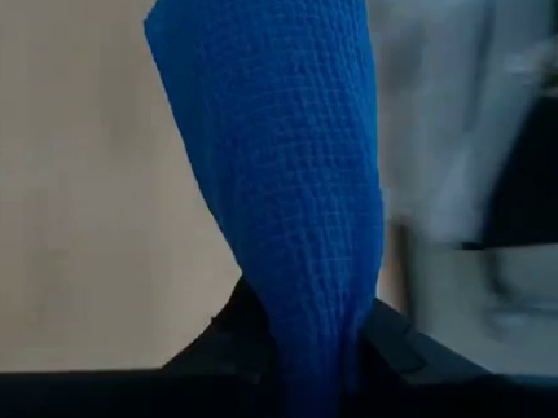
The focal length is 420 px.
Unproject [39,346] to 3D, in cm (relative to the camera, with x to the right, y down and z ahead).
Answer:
(-13.3, 7.6, 22.4)

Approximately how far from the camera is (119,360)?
0.25 metres

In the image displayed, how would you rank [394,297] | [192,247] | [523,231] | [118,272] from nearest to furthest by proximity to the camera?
[118,272]
[192,247]
[394,297]
[523,231]

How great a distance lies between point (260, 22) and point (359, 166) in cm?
3.7

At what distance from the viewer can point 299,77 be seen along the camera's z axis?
0.291 ft

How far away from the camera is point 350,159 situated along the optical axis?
8.8 cm

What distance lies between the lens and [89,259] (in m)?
0.25

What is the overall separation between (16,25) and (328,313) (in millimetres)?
268

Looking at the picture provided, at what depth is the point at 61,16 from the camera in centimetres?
26.1

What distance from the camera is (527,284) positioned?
2525 mm

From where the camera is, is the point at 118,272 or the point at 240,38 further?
the point at 118,272

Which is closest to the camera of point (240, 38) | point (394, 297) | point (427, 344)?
point (427, 344)

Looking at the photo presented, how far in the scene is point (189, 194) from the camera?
0.985ft

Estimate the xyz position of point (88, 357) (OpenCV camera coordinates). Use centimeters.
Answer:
(-11.2, 8.8, 23.9)

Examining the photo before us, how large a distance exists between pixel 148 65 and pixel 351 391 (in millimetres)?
280

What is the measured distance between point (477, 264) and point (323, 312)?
235.1 centimetres

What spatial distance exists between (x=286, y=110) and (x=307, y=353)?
4.8 centimetres

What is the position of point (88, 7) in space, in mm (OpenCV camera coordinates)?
(-127, -135, 274)

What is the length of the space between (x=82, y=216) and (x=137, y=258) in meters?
0.04

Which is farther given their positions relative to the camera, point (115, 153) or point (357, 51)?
point (115, 153)

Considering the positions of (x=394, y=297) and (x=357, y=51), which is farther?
(x=394, y=297)

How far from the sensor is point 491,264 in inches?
89.95

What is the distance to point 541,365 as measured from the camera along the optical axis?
8.190 ft
